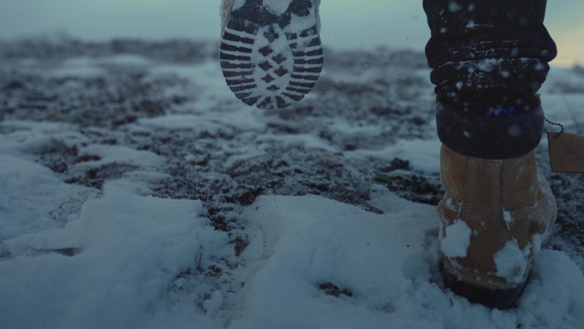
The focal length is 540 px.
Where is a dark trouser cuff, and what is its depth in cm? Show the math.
Location: (489, 132)
Edge pixels: (438, 130), (540, 135)
Apparent size = sqrt((540 - 438)**2 + (135 - 130)**2) = 102 px
Real size ~ 10.2 cm
Distance from the camera = focal length * real size / apparent size = 540 * 10.2 / 102 = 54.0 cm
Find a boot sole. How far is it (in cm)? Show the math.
Location: (482, 291)
Edge pixels: (443, 280), (518, 299)
Apparent size = sqrt((518 - 443)**2 + (299 - 280)**2) = 77 px
Real size ~ 7.9 cm
Distance from the camera = focal length * real size / apparent size = 540 * 7.9 / 77 = 55.4 cm
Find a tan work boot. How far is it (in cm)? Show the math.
Location: (493, 225)
Edge pixels: (487, 305), (496, 160)
Apparent size = sqrt((496 - 487)**2 + (305 - 160)**2) = 145 px
Real size ~ 14.8 cm
Distance from the camera = focal length * real size / apparent size = 540 * 14.8 / 145 = 55.1 cm
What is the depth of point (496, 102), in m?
0.538
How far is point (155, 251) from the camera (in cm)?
57.0
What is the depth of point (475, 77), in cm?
53.7
